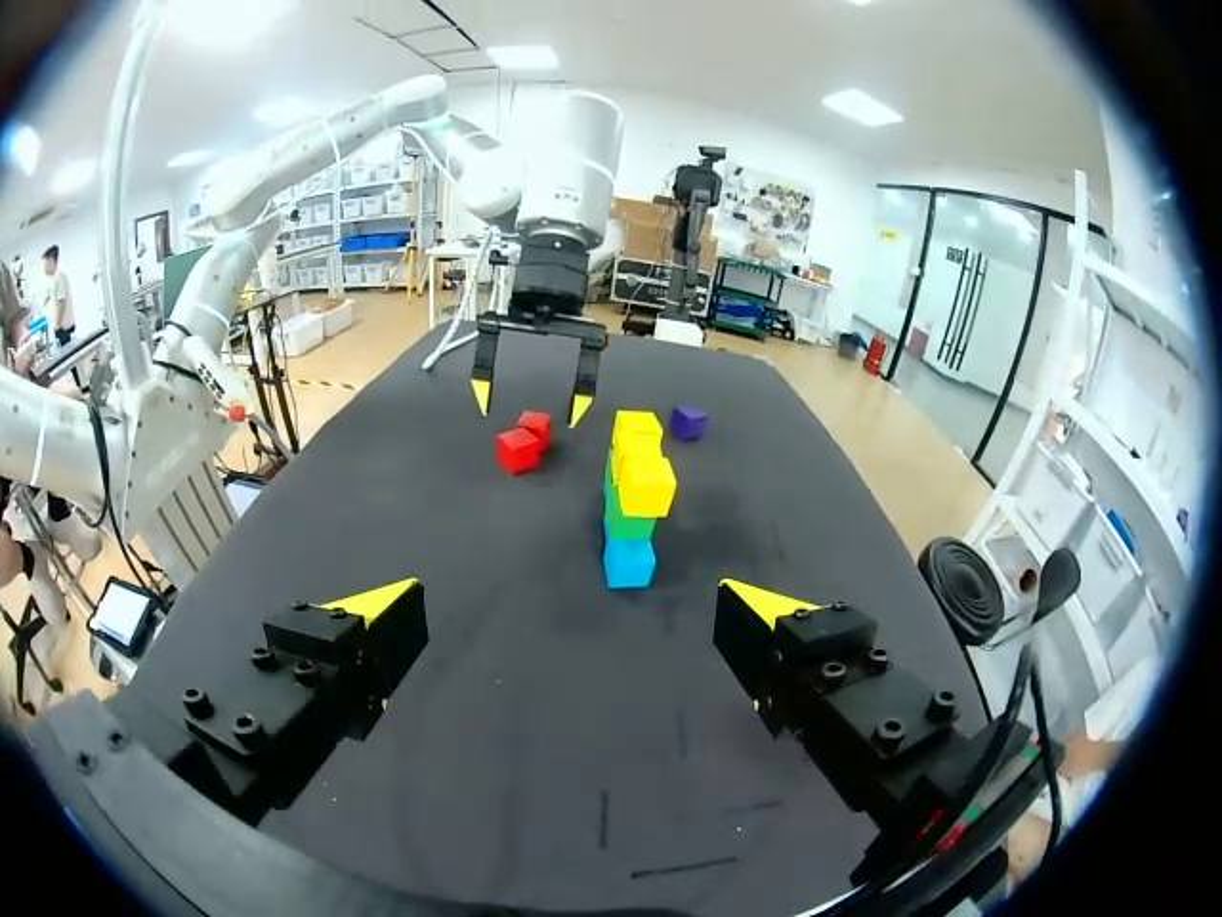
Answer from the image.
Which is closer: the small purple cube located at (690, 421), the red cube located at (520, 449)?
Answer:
the red cube
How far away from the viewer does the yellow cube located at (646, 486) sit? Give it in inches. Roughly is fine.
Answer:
10 in
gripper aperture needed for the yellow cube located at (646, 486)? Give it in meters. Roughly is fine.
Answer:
0.04 m
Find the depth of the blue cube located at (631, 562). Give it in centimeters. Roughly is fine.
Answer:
27 cm
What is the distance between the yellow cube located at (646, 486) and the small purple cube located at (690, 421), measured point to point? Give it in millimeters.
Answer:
229 mm
